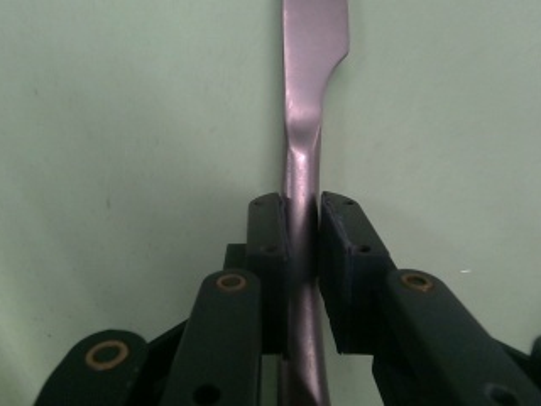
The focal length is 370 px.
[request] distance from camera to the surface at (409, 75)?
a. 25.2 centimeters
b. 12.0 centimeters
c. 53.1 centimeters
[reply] b.
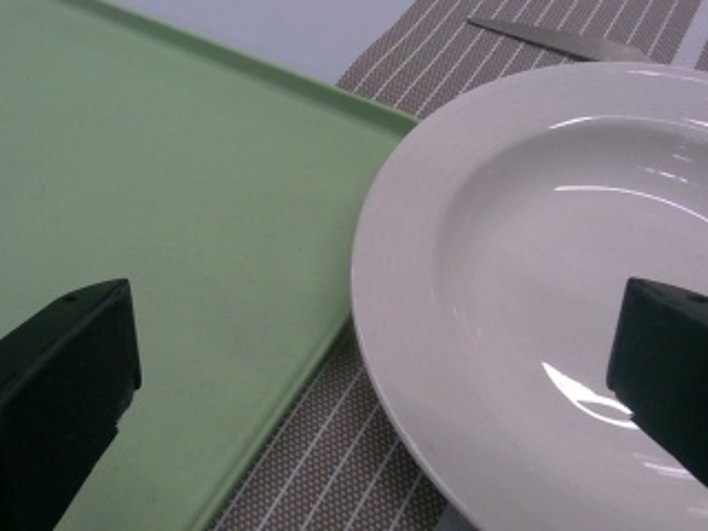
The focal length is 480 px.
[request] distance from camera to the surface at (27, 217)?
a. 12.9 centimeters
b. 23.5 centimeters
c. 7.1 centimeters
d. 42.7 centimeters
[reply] b.
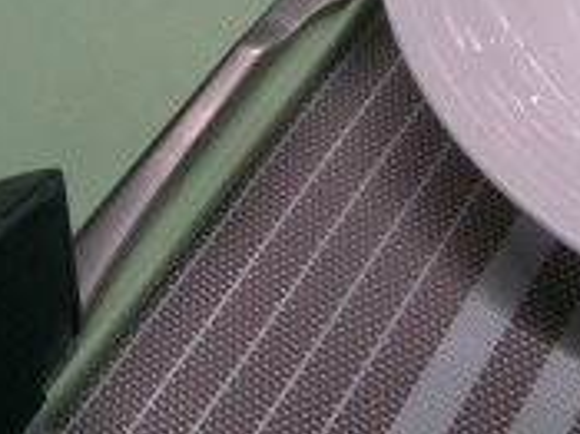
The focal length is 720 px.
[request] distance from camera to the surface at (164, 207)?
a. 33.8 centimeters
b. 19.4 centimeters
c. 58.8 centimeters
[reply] b.
